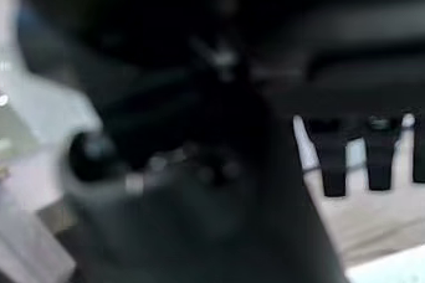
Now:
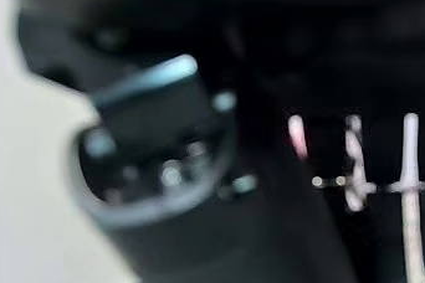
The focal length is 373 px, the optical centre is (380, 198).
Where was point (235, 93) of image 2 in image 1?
on the gripper
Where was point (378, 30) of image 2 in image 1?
on the gripper
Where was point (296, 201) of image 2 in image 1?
on the gripper
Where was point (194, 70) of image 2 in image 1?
moved
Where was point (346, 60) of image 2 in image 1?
on the gripper
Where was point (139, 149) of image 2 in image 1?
on the gripper
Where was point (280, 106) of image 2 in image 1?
on the gripper
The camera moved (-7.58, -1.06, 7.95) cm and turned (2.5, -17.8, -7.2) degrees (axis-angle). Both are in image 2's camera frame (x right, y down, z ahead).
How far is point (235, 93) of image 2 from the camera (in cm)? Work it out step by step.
Same point in image 1: it moves with the camera, so can't triangulate
Depth by eye ≈ 6.0 cm
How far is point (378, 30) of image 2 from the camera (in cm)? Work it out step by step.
Same point in image 1: it moves with the camera, so can't triangulate
Depth by eye ≈ 5.5 cm
